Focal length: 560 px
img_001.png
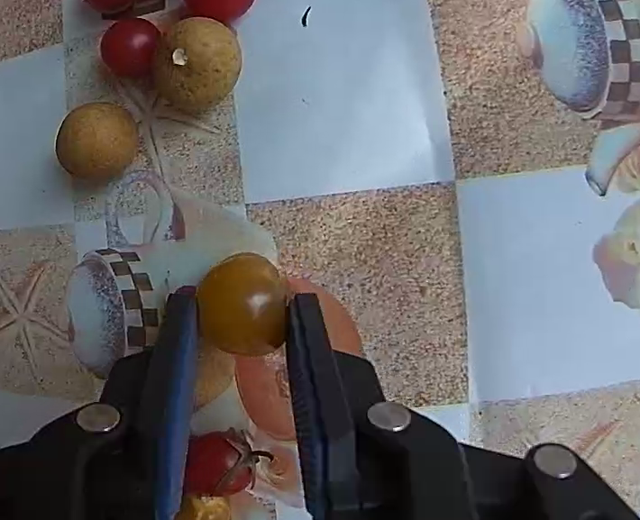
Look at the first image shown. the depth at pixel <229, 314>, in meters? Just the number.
0.119
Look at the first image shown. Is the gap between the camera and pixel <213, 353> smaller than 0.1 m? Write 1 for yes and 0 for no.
0
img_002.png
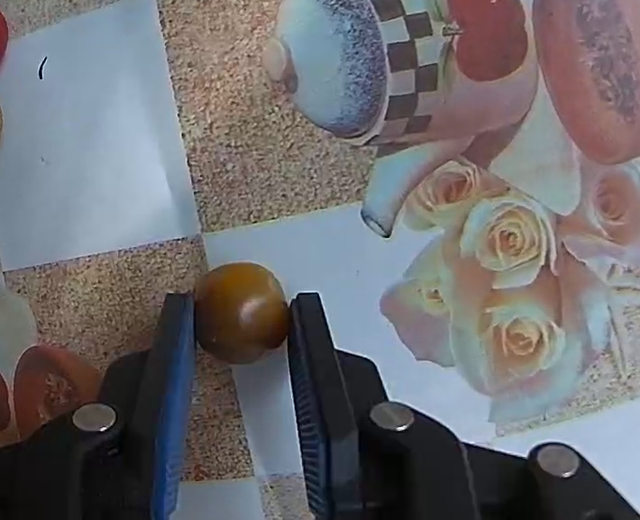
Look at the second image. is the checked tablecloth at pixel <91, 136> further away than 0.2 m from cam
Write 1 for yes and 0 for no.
0
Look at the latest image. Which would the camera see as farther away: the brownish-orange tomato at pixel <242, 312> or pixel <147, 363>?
brownish-orange tomato at pixel <242, 312>
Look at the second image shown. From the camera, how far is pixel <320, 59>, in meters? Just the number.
0.126
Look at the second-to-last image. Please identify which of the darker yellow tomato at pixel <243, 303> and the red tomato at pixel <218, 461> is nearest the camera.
darker yellow tomato
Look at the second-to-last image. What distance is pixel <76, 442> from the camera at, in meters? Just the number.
0.069
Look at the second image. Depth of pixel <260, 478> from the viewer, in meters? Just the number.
0.140
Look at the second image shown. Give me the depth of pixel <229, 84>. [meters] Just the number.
0.129
